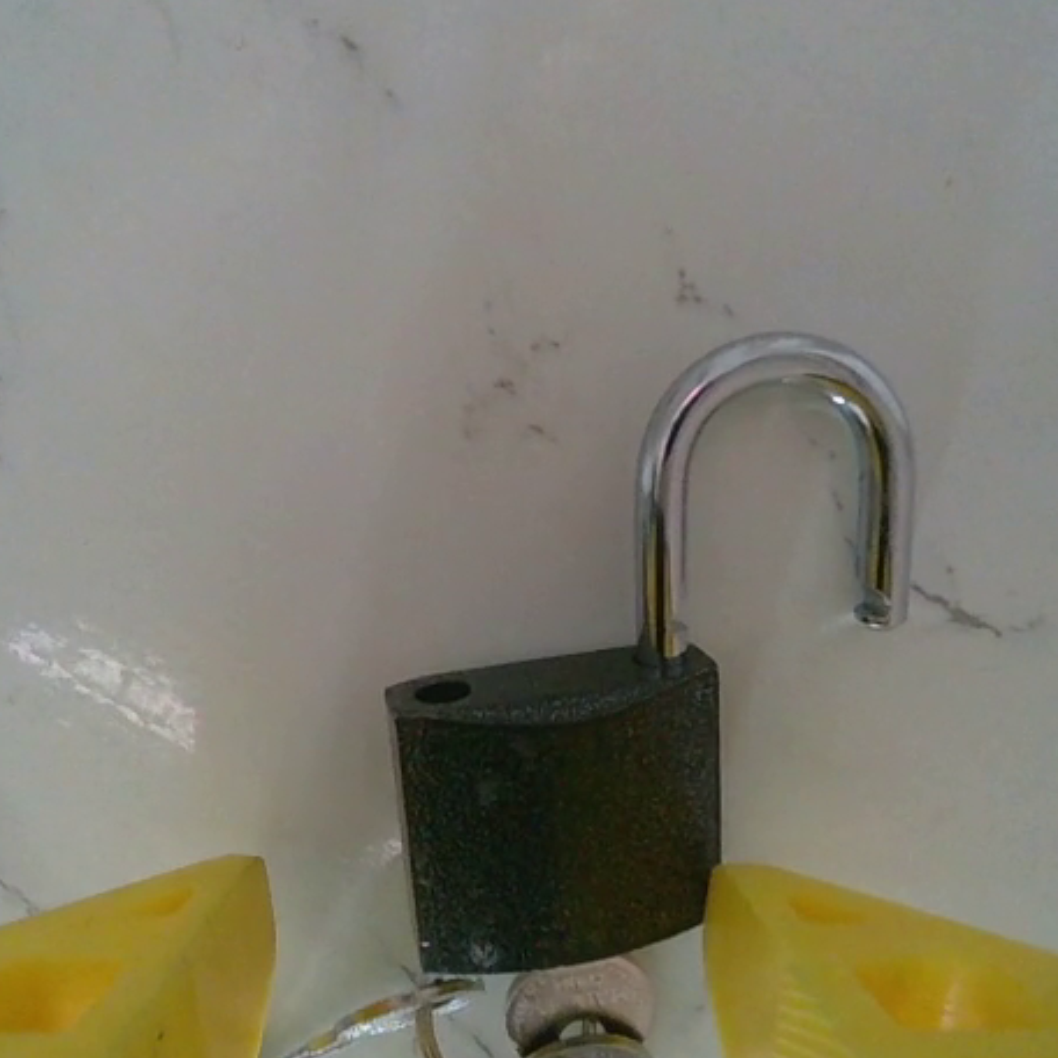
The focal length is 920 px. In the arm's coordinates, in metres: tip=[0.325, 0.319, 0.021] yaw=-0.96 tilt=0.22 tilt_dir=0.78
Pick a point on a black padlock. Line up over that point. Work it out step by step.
Black padlock: pixel (555, 806)
Spot straight below the gripper: (490, 905)
Offset right in the image ≈ 0.007 m
Offset up in the image ≈ 0.013 m
Image right, in the arm's axes = (cos(yaw), sin(yaw)) = (cos(-0.96), sin(-0.96)) = (0.574, -0.819)
Image up, in the arm's axes = (-sin(yaw), cos(yaw)) = (0.819, 0.574)
Move = offset right × image right + offset up × image up = 0.007 × (0.574, -0.819) + 0.013 × (0.819, 0.574) = (0.015, 0.002) m
New position = tip + move = (0.325, 0.319) + (0.015, 0.002) = (0.340, 0.321) m
Length of the move = √(0.015² + 0.002²) = 0.015 m
Lined up to begin with (within 0.02 m)? 0.015 < 0.02, so yes
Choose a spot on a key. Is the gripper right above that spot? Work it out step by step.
Key: pixel (571, 1049)
Spot straight below the gripper: (490, 905)
Offset right in the image ≈ 0.009 m
Offset up in the image ≈ -0.021 m
Image right, in the arm's axes = (cos(yaw), sin(yaw)) = (cos(-0.96), sin(-0.96)) = (0.574, -0.819)
Image up, in the arm's axes = (-sin(yaw), cos(yaw)) = (0.819, 0.574)
Move = offset right × image right + offset up × image up = 0.009 × (0.574, -0.819) + (-0.021) × (0.819, 0.574) = (-0.012, -0.019) m
New position = tip + move = (0.325, 0.319) + (-0.012, -0.019) = (0.313, 0.300) m
Length of the move = √((-0.012)² + (-0.019)²) = 0.022 m
Lined up (within 0.02 m)? 0.022 ≥ 0.02, so no
